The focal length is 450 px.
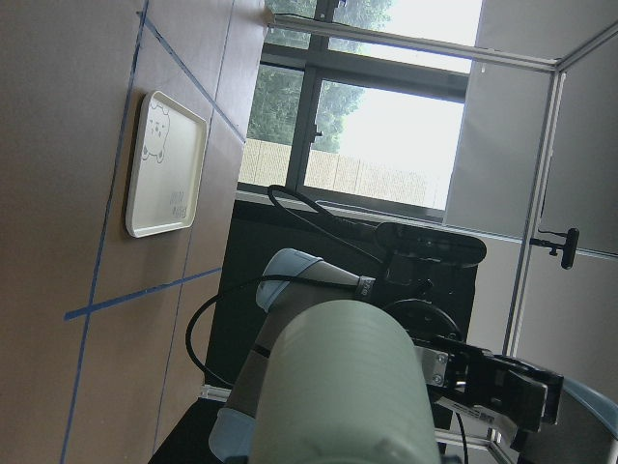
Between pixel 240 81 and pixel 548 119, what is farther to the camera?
pixel 548 119

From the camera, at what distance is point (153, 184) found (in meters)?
0.726

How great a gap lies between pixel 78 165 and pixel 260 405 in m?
0.465

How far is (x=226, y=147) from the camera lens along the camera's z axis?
1.179m

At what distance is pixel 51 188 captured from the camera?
18.32 inches

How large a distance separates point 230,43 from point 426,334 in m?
0.925

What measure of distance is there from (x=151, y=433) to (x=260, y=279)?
669mm

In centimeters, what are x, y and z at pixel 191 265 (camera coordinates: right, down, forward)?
(-27.3, 7.1, 104.0)

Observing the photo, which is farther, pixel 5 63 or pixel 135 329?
pixel 135 329

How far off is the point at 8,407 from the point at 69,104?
318 millimetres

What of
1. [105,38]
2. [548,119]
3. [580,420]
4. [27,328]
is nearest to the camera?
[27,328]

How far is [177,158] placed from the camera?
2.680ft

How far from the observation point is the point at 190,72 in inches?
31.98

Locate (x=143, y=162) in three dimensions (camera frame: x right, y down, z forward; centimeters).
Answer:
(-25.0, -10.8, 67.7)

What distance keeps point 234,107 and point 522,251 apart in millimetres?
946

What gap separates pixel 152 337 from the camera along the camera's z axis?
0.856m

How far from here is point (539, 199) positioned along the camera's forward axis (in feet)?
4.407

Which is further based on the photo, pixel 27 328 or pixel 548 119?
pixel 548 119

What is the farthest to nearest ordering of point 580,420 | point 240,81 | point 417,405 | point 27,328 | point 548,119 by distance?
point 548,119 → point 240,81 → point 580,420 → point 27,328 → point 417,405

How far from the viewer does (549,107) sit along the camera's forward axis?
1355 millimetres

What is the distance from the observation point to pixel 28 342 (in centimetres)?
47.2

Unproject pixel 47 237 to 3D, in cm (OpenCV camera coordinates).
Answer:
(-27.7, 0.3, 47.4)

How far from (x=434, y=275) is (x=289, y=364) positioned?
25.6 centimetres
